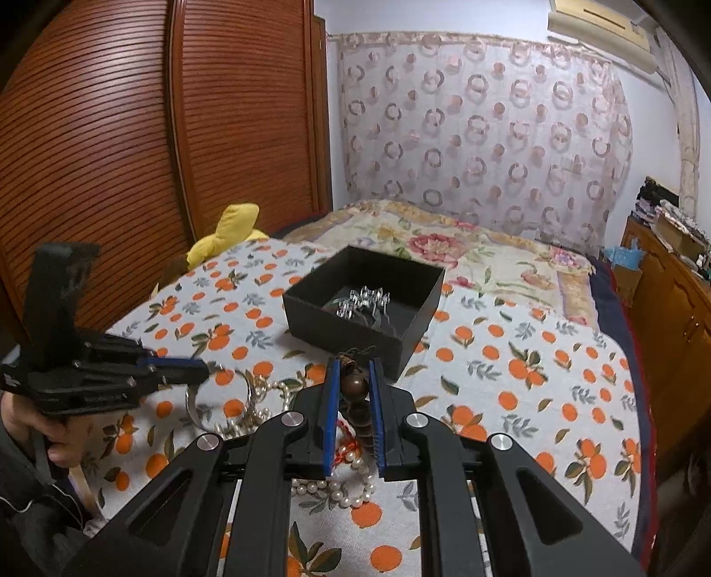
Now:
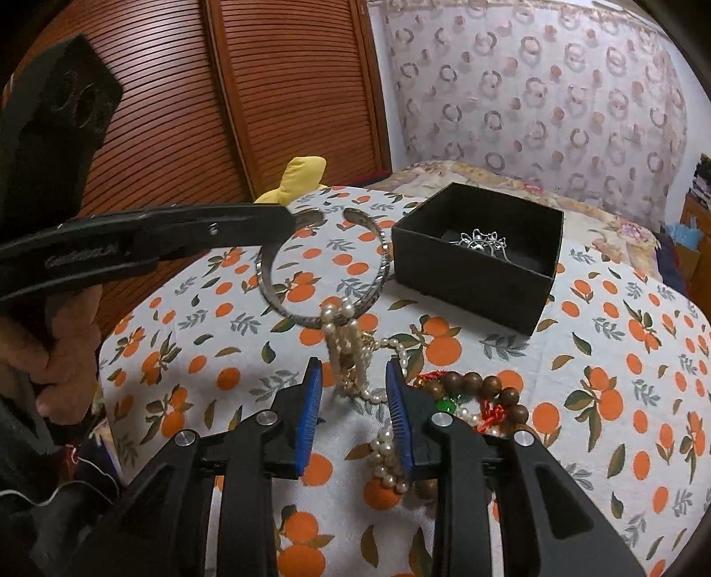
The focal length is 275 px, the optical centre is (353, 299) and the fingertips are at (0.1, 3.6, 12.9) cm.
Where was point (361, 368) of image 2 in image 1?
[254, 405]
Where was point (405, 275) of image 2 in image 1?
[296, 331]
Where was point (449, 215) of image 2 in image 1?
[347, 273]
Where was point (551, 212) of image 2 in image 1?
[432, 271]
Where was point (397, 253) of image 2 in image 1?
[289, 314]
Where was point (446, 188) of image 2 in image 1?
[342, 251]
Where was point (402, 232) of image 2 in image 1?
[290, 299]
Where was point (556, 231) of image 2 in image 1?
[431, 289]
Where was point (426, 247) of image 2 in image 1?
[307, 312]
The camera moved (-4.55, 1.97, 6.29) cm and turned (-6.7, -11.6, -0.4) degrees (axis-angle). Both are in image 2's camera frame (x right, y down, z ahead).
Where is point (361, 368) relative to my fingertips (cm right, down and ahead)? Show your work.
Same point in image 1: (254, 405)
Lens distortion: too large to triangulate
Estimated depth: about 13.7 cm
Right of the camera = (x - centre x) * depth / focal length = (361 - 353) * 13.7 / 275 = 0.4 cm
Down from the camera = (y - centre y) * depth / focal length = (368 - 299) * 13.7 / 275 = 3.4 cm
From the fingertips = (right, down, depth) - fingertips = (0.4, 3.4, 13.7) - (0.1, 3.6, 12.9) = (0.3, -0.2, 0.8) cm
Between the fingers? maybe
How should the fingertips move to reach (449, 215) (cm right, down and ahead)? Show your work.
Same point in image 1: (347, 273)
Lens distortion: too large to triangulate
Estimated depth: about 28.3 cm
Right of the camera: about 10.7 cm
Down from the camera: about -9.4 cm
From the fingertips = (right, down, depth) - fingertips = (10.7, -9.4, 28.3) - (0.1, 3.6, 12.9) = (10.6, -13.0, 15.4) cm
Between the fingers? no
